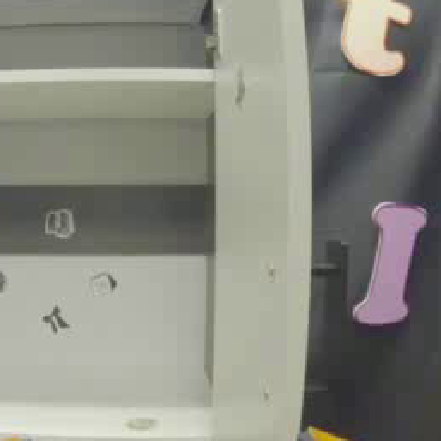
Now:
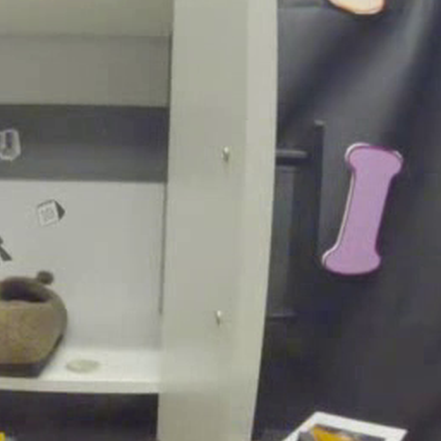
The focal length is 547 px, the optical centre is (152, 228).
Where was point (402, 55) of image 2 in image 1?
[423, 113]
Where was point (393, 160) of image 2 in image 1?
[418, 216]
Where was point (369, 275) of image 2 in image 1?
[398, 324]
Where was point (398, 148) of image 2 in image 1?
[423, 204]
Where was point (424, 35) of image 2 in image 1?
out of view
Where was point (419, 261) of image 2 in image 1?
out of view
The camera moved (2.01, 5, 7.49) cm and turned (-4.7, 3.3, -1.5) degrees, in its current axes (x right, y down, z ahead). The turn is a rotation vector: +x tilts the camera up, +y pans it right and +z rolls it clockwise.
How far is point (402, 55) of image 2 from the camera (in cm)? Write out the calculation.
In image 1: (423, 113)
Lens distortion: too large to triangulate
Depth by eye ≈ 101.9 cm
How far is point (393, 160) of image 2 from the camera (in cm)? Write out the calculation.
In image 1: (418, 216)
Lens distortion: too large to triangulate
Depth by eye ≈ 104.2 cm
